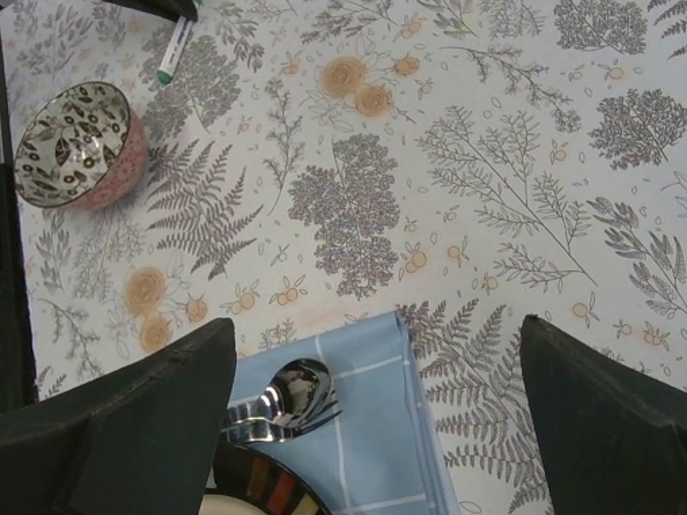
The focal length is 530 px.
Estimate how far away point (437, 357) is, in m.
0.34
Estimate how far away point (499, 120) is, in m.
0.38
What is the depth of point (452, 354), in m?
0.33
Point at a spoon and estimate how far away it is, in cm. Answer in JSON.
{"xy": [299, 391], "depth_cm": 32.8}
